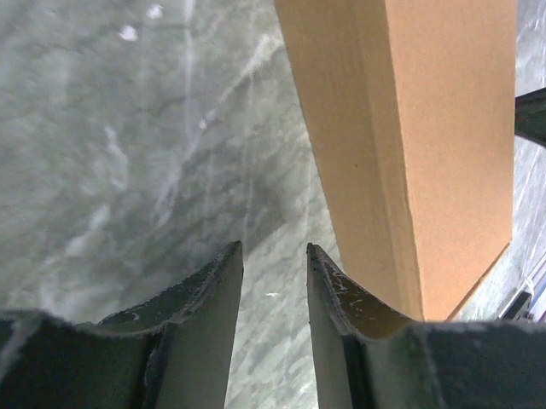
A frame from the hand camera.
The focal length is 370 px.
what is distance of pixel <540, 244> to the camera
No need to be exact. 48 centimetres.
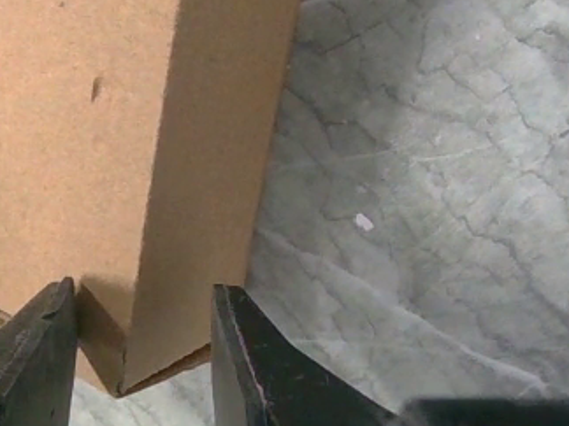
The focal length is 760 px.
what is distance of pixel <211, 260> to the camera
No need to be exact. 16 centimetres.
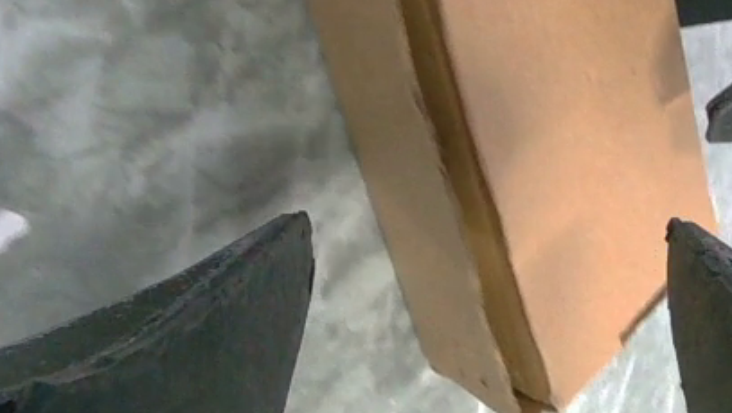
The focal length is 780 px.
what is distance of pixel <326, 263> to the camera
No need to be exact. 21 centimetres.
